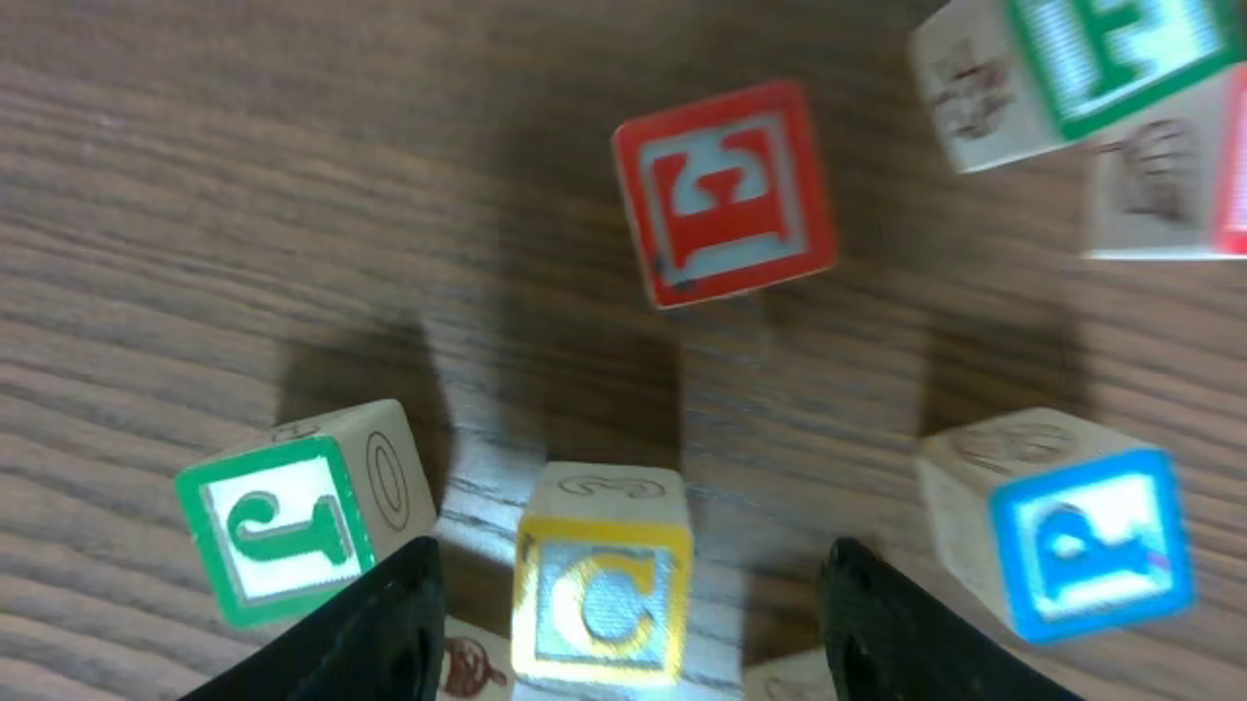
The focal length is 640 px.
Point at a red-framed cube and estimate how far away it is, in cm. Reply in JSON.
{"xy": [716, 158], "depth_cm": 9.9}
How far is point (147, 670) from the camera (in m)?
0.14
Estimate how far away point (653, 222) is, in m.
0.10
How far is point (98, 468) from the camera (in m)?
0.14
